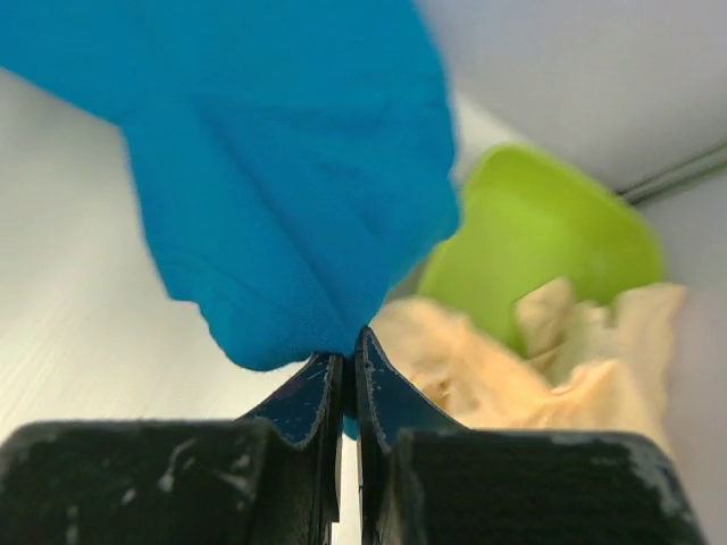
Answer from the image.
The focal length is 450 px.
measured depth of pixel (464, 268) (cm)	54.5
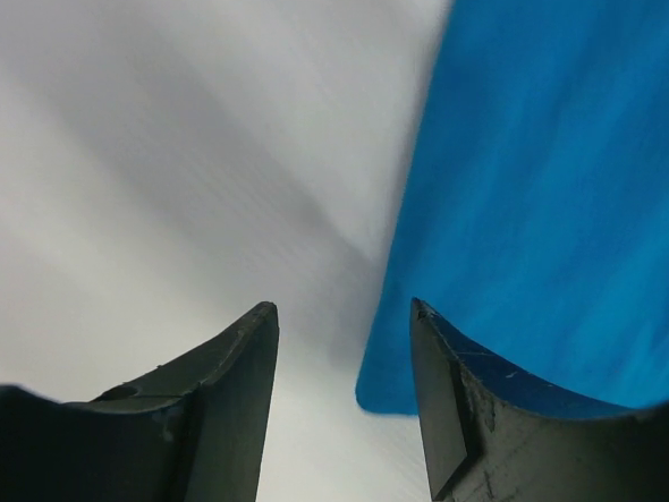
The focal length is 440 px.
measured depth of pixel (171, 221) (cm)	17.6
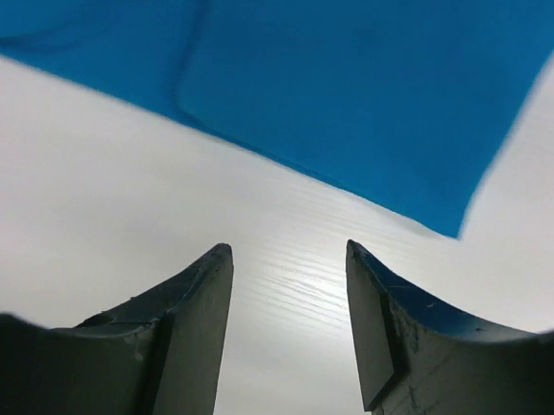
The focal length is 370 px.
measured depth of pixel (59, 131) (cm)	25.3
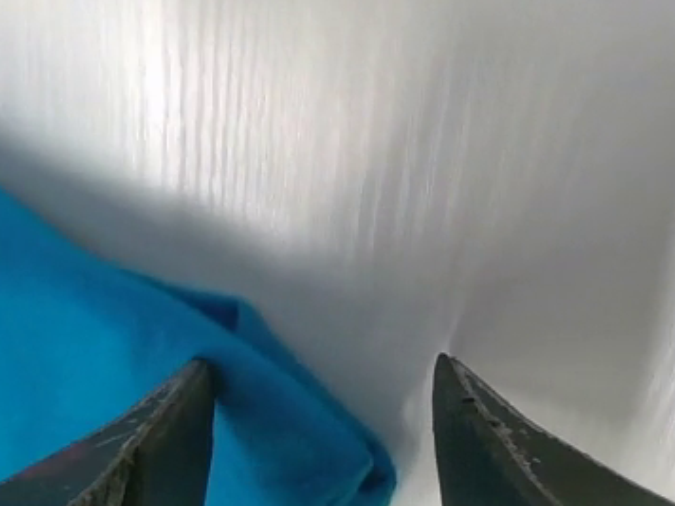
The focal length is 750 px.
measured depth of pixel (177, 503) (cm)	11.2
